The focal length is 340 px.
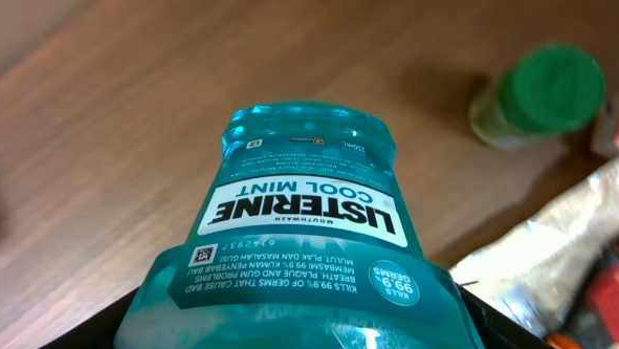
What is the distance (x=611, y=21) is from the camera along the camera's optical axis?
1.139 feet

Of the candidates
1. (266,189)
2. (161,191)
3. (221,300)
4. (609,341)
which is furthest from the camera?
(161,191)

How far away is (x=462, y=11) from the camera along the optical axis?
0.35 m

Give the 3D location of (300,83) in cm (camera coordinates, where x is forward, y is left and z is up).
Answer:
(35.3, 1.0, 9.5)

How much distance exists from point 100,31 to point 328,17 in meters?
0.25

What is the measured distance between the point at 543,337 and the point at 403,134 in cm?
21.0

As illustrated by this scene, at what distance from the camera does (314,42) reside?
1.174 ft

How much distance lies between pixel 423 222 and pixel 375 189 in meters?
0.26

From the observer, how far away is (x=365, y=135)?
0.371 ft

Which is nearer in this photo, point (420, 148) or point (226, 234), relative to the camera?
point (226, 234)

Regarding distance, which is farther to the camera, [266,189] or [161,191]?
[161,191]

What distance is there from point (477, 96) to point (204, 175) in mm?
282

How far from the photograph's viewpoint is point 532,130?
10.49 inches

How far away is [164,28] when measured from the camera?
0.37 metres

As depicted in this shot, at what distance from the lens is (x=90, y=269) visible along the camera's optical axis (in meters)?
0.34

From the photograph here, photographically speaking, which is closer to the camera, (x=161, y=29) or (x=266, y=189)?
(x=266, y=189)

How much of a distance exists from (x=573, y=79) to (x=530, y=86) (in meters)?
0.03

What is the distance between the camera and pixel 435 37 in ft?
1.16

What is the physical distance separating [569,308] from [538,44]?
0.25 metres

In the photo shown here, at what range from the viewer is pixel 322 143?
4.07 inches

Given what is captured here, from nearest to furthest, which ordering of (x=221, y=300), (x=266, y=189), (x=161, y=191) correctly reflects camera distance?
(x=221, y=300) < (x=266, y=189) < (x=161, y=191)

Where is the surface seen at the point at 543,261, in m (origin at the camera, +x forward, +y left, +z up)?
(0.303, -0.207, -0.077)

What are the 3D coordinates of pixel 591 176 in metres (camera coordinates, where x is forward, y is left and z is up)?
(0.306, -0.252, -0.002)
